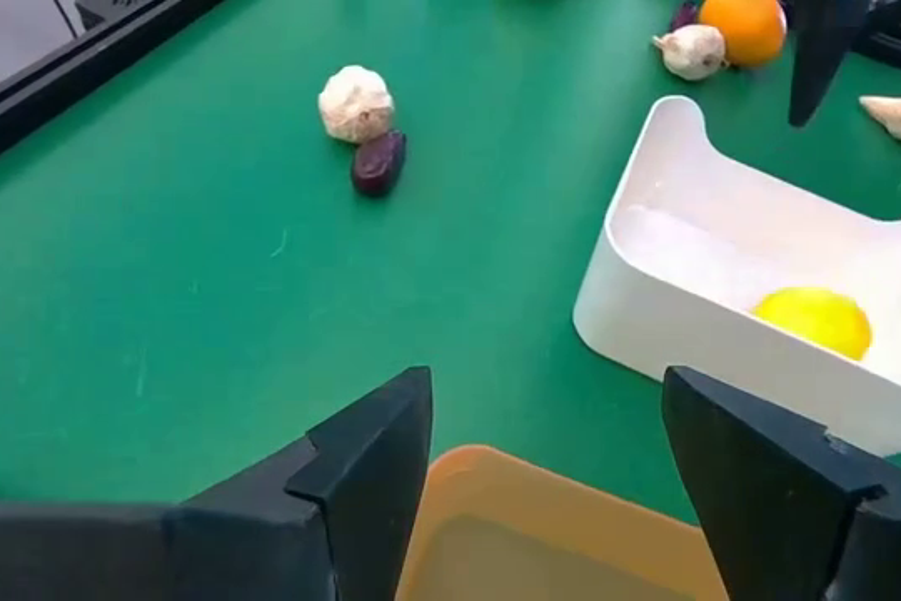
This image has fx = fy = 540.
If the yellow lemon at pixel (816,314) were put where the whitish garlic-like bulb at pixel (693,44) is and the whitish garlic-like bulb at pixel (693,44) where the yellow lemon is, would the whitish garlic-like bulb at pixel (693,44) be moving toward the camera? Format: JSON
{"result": "yes"}
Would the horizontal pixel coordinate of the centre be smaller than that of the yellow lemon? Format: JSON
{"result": "yes"}
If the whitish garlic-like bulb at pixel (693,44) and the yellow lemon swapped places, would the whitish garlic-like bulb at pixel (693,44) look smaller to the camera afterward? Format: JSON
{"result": "no"}
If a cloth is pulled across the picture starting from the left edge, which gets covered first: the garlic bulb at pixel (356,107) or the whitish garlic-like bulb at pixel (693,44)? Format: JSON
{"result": "the garlic bulb"}
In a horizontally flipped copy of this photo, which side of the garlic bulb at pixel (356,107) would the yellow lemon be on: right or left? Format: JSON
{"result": "left"}
